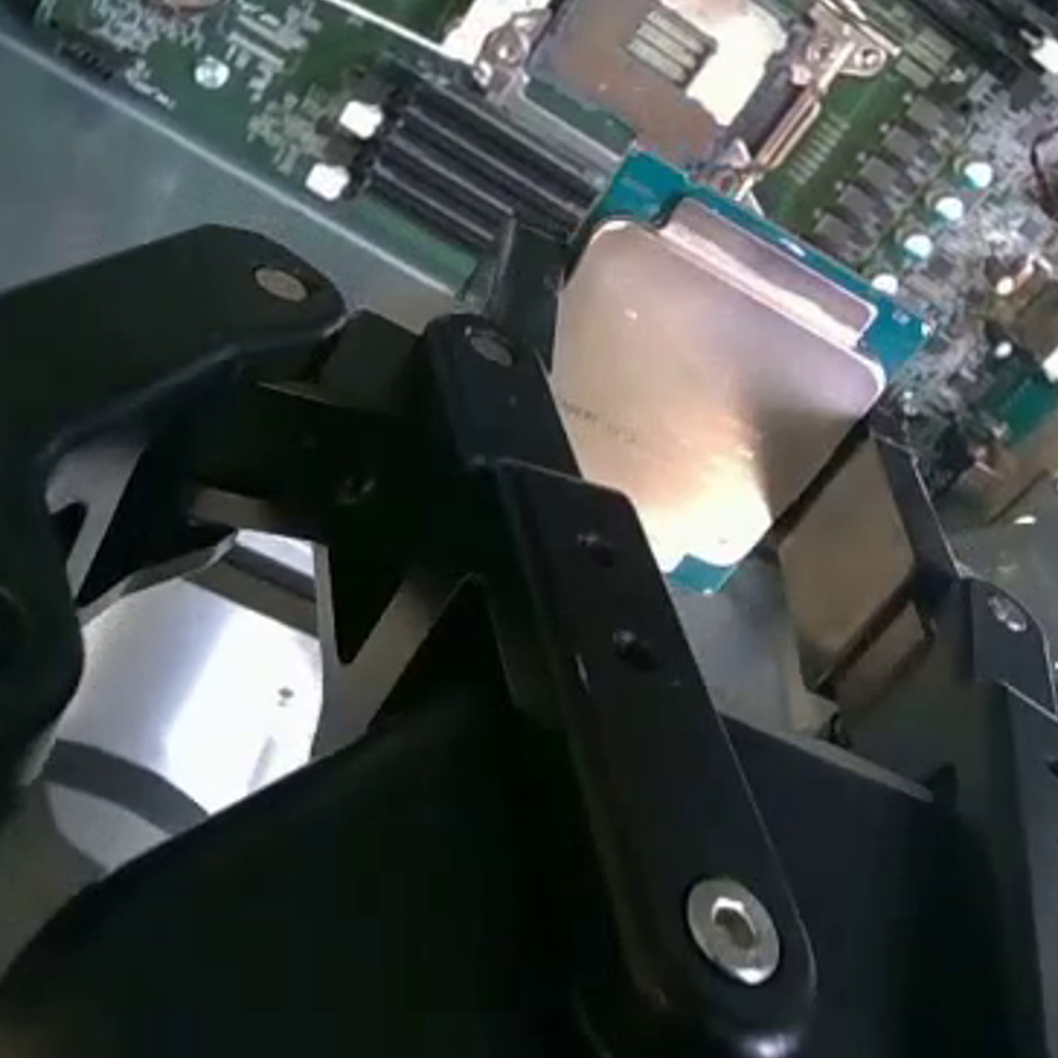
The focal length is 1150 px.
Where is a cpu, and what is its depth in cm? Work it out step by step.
Location: (716, 399)
Edges: (558, 286), (822, 467)
Apparent size = √((822 - 558)² + (467 - 286)²) = 320 px
True size ≈ 4.2 cm
Distance = focal length · true size / apparent size = 1150 · 4.2 / 320 = 15.1 cm
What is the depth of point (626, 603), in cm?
8.2
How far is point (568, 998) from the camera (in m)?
0.062
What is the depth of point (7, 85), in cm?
28.7
